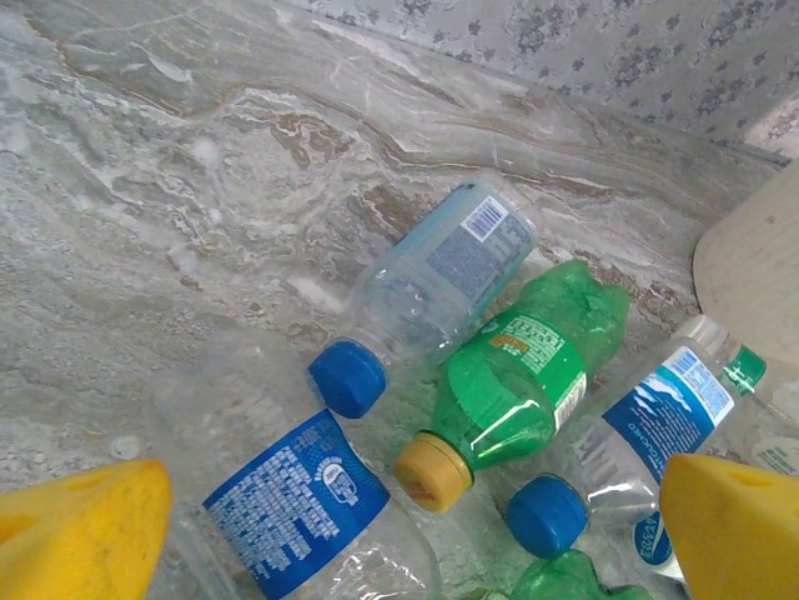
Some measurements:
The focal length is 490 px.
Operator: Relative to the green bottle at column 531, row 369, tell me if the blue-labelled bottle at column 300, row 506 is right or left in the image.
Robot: Left
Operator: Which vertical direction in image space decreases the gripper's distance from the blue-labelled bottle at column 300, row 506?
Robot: Down
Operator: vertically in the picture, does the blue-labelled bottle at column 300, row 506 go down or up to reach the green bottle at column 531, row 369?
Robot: Up
